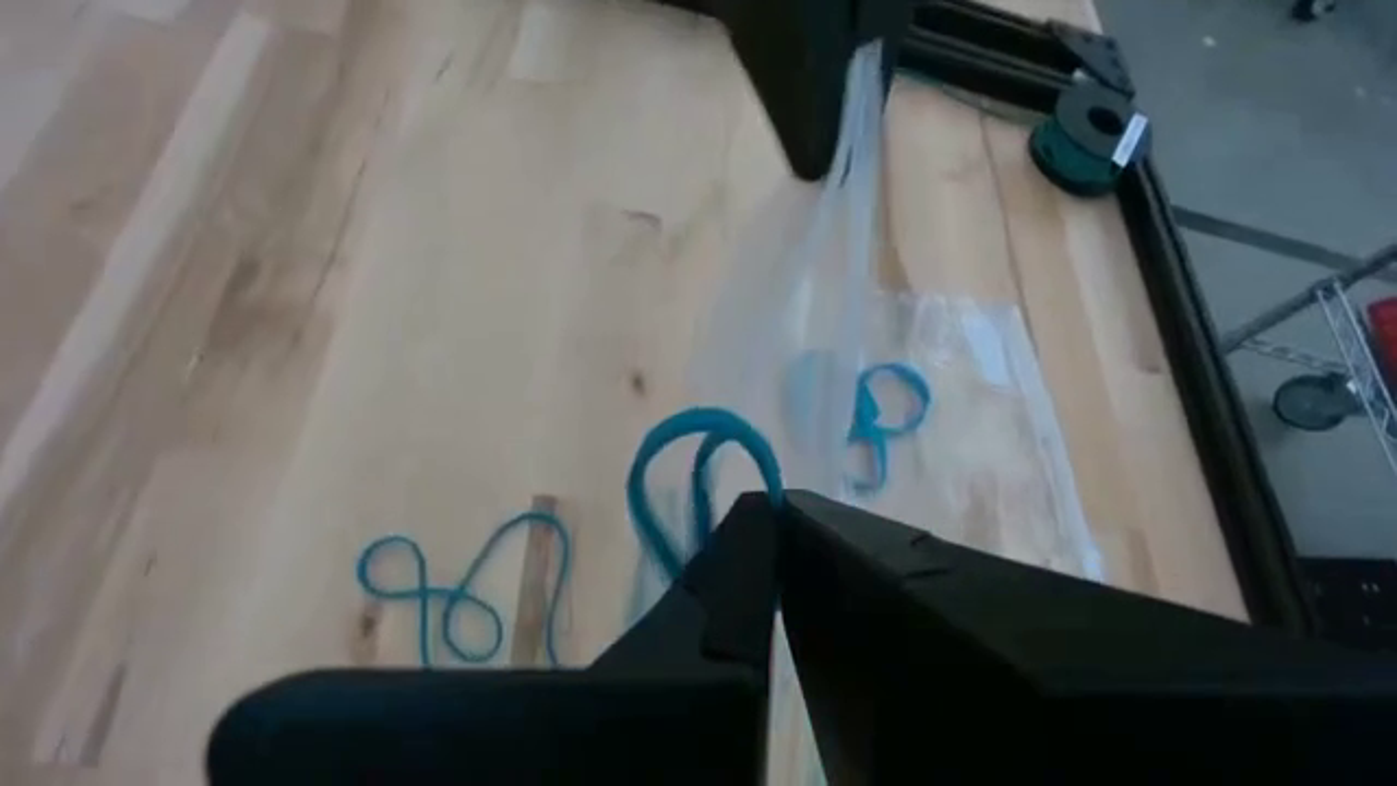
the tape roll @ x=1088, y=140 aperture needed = 0.071m
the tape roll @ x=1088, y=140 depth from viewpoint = 0.445m
